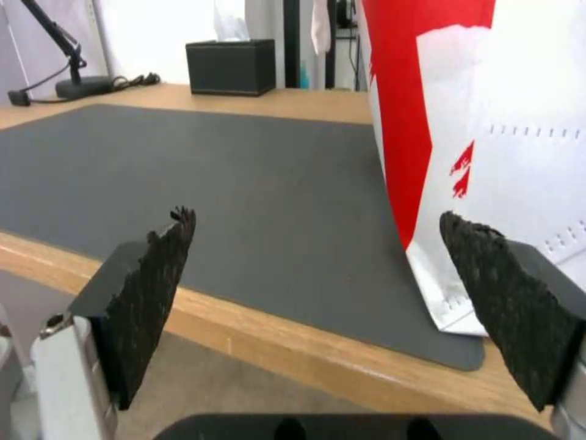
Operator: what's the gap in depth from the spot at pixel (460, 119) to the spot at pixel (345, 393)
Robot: Approximately 3.5 cm.
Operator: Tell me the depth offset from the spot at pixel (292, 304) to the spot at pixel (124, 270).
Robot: Approximately -14.1 cm.
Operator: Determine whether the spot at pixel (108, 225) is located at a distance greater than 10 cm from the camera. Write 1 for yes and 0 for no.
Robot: 1
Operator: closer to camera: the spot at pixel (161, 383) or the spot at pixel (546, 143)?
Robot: The spot at pixel (546, 143).
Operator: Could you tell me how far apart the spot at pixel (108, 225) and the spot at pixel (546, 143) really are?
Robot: Approximately 36.6 cm.
